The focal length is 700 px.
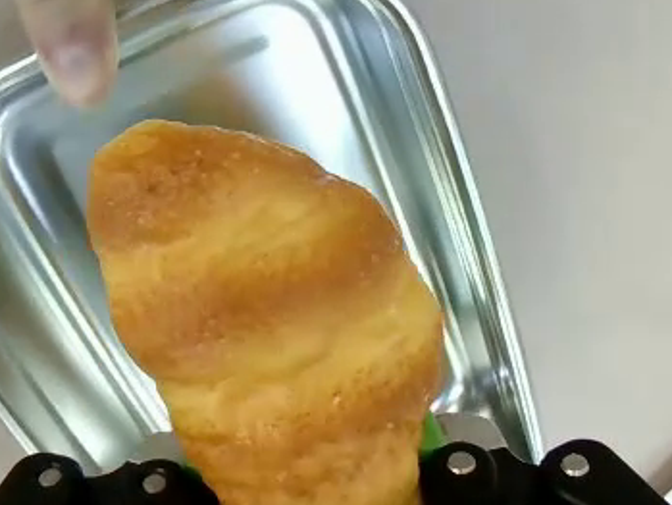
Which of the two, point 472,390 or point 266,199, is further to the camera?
point 472,390

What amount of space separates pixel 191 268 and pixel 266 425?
0.082ft

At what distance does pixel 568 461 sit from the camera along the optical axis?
0.357 ft

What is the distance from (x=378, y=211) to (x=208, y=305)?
31 millimetres

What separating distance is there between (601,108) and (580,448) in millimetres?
134

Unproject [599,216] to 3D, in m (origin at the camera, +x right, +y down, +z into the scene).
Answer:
(0.091, -0.011, 0.229)

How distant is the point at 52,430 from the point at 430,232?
12.3cm

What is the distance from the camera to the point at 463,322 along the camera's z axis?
228 mm

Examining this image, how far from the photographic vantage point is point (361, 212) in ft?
0.343

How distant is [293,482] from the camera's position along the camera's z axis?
0.101m

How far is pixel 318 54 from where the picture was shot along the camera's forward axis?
18.5cm

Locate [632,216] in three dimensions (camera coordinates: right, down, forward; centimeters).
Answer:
(10.5, -1.1, 23.1)

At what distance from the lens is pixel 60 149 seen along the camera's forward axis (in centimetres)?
18.2

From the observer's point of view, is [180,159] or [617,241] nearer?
[180,159]

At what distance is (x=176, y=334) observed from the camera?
0.096 meters

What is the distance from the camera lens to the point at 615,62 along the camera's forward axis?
0.204m
